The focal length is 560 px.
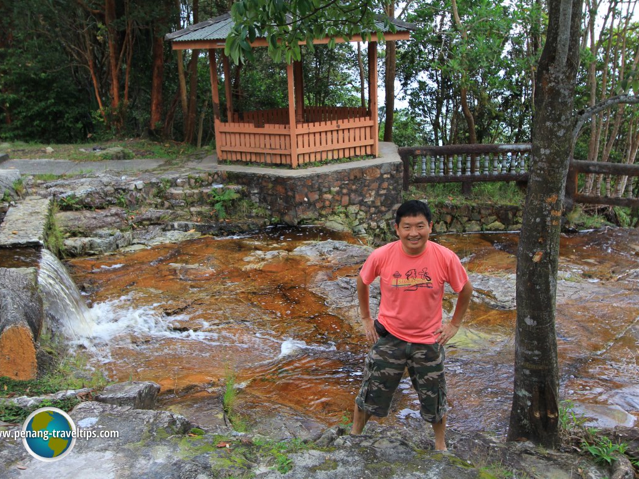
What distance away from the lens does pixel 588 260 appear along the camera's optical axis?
8.24m

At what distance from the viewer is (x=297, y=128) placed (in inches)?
370

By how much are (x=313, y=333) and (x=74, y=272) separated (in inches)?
128

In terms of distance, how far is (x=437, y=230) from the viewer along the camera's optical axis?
1029 centimetres

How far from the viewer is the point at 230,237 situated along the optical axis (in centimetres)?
883

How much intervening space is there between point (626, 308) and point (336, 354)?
3.32m

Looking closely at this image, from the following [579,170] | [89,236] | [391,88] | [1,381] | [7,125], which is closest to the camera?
[1,381]

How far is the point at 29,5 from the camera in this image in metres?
12.9

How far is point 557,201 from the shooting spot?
3001mm

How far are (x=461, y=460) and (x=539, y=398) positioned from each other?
69 centimetres

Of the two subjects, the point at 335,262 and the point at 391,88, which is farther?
the point at 391,88

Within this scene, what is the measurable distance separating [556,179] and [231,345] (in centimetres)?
331

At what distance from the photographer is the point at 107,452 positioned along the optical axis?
2767 mm

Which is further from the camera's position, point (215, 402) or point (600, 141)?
point (600, 141)

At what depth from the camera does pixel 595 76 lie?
10646 millimetres

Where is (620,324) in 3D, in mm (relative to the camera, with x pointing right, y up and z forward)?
(3021, -852, 5606)

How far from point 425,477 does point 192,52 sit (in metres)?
12.4

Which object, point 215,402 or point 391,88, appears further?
point 391,88

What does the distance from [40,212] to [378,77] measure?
34.0 ft

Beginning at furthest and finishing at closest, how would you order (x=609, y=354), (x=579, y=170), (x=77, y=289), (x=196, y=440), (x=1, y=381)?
(x=579, y=170) > (x=77, y=289) > (x=609, y=354) > (x=1, y=381) > (x=196, y=440)

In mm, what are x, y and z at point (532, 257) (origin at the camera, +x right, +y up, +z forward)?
(1174, -100, 3077)

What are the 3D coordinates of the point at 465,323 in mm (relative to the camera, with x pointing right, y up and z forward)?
(1471, -849, 5615)

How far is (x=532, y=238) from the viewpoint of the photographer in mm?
3063
